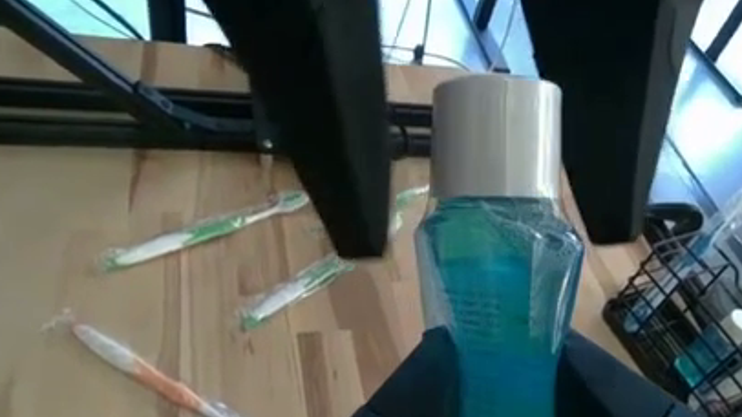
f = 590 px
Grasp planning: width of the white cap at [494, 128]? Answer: About 2.1 centimeters.
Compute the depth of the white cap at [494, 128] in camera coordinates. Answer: I'd estimate 9.6 centimeters.
